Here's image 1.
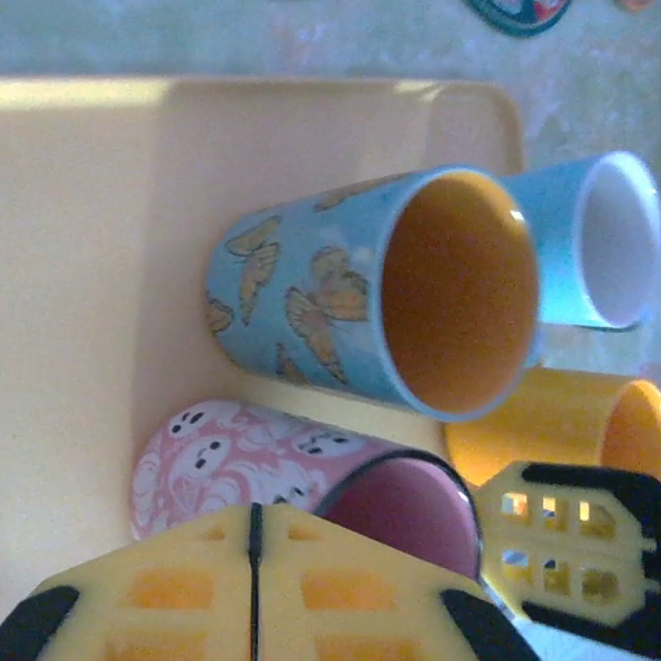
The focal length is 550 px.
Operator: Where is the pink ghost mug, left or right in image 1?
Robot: left
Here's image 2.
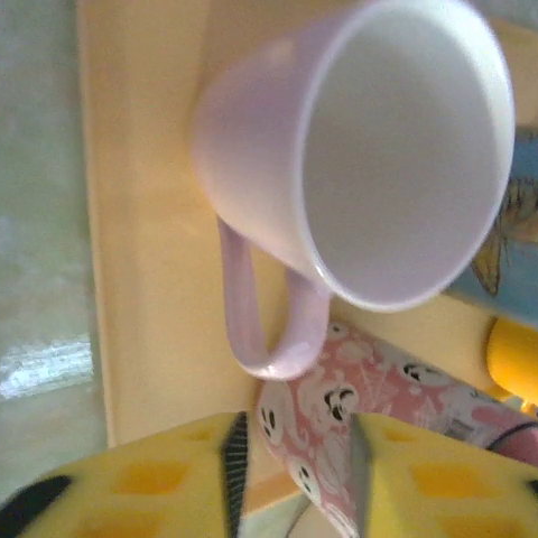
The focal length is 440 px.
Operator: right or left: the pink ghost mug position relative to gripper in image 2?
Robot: right
